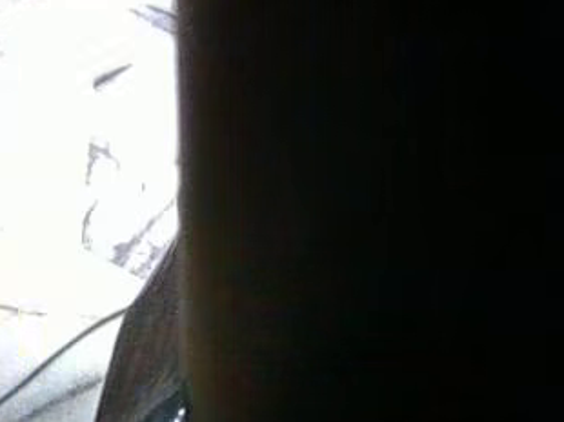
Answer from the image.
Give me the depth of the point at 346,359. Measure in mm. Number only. 67
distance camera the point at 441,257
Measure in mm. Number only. 62
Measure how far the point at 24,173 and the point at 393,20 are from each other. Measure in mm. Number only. 1181
